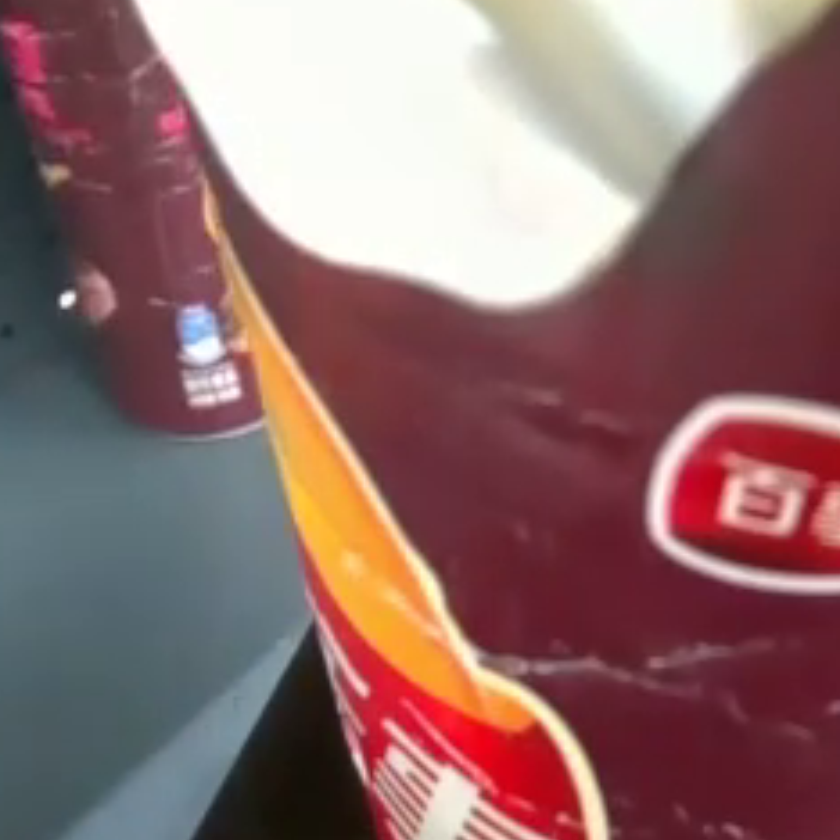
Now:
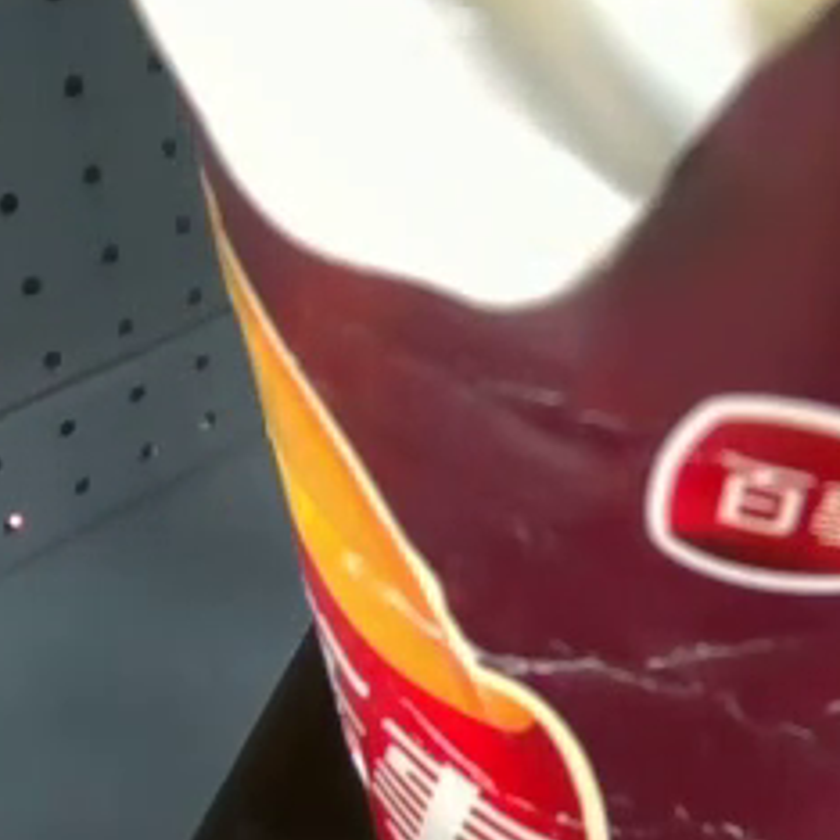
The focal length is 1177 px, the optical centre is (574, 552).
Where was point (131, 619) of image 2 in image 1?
[4, 494]
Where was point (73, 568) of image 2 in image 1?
out of view
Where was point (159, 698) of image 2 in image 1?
[35, 564]
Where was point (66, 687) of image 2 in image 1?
out of view
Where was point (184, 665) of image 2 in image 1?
[60, 532]
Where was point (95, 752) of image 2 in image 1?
out of view
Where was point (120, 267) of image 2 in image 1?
out of view
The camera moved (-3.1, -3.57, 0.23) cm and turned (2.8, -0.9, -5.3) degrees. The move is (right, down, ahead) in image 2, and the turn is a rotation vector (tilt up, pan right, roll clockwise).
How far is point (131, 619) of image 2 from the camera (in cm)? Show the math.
Match in image 1: (4, 494)
Lens distortion: small
With the camera's turn undone = (4, 494) rotated by (-2.8, 0.9, 5.3) degrees = (33, 501)
Disparity in y = 501 - 619 = -118 px
Pixels from centre = 501 - 552 = -51 px
Depth = (focal length * move down - pixels from centre * move ahead) / disparity = (1177 * (-3.57) - (-51) * 0.23) / (-118) = (-4201.89 - (-11.73)) / (-118) = -4190.16 / (-118) = 35.5 cm
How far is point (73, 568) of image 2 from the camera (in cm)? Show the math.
Match in image 1: out of view, so can't triangulate
Estimated depth ≈ 36.6 cm
